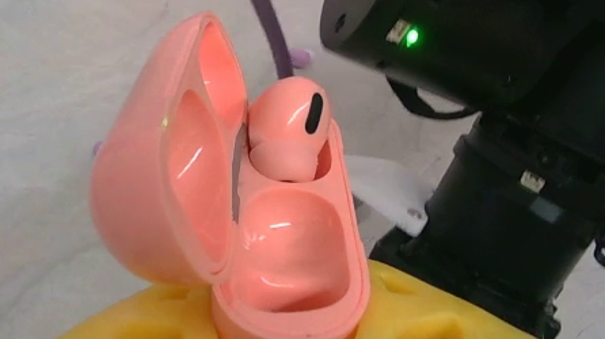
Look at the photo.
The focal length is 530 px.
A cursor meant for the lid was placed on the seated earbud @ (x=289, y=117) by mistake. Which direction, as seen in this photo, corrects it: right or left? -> left
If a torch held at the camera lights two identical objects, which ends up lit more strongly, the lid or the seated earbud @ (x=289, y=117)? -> the lid
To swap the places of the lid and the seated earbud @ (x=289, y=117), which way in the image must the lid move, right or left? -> right
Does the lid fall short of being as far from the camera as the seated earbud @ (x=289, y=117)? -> yes
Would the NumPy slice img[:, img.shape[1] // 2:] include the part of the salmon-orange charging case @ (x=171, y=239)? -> no
